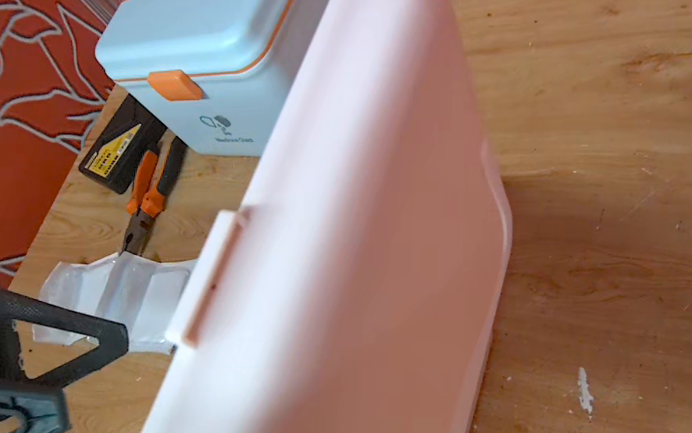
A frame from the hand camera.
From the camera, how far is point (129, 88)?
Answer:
roughly 56.2 cm
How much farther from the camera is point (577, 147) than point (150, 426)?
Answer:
roughly 29.8 cm
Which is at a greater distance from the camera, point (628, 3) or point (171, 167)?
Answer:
point (171, 167)
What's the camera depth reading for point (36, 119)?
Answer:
roughly 80.7 cm
